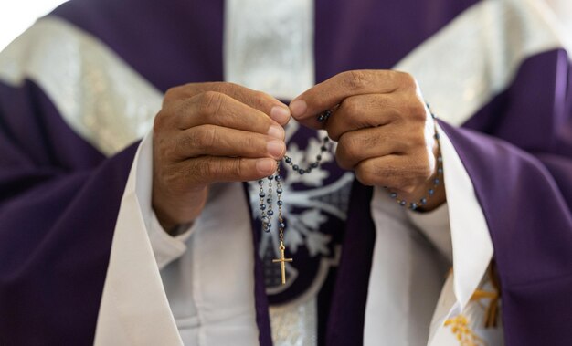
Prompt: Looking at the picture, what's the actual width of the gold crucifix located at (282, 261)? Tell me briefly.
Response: 0.6 inches or so.

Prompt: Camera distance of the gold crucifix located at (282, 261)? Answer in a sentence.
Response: Its depth is about 29.7 inches.

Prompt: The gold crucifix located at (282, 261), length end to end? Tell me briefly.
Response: Somewhere around 1.2 inches.

